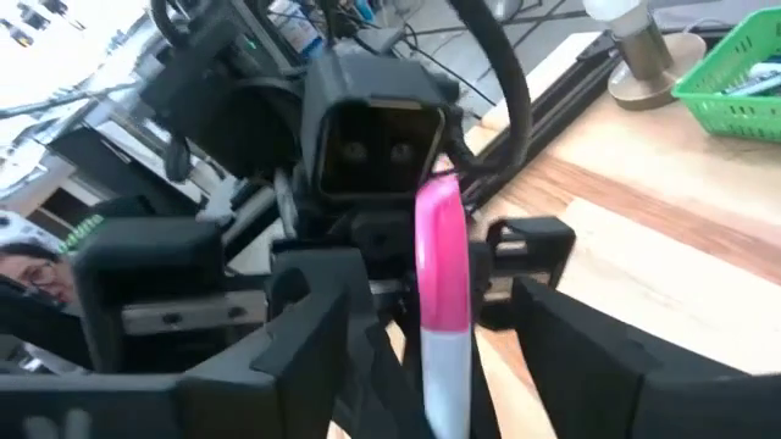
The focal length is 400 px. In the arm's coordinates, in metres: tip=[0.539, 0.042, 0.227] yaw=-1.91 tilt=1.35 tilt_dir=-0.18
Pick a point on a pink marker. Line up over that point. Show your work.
Pink marker: pixel (441, 221)
Where the gripper would land: (429, 289)
Error right in the image ≈ 0.012 m
Error up in the image ≈ 0.007 m
Image right, in the arm's axes = (cos(yaw), sin(yaw)) = (cos(-1.91), sin(-1.91)) = (-0.333, -0.943)
Image up, in the arm's axes = (-sin(yaw), cos(yaw)) = (0.943, -0.333)
Move = error right · image right + error up · image up = 0.012 · (-0.333, -0.943) + 0.007 · (0.943, -0.333) = (0.003, -0.014) m
Goal = tip + move = (0.539, 0.042) + (0.003, -0.014) = (0.542, 0.028) m
Length of the move = √(0.003² + (-0.014)²) = 0.014 m
Already lined up (within 0.02 m)? 0.014 < 0.02, so yes
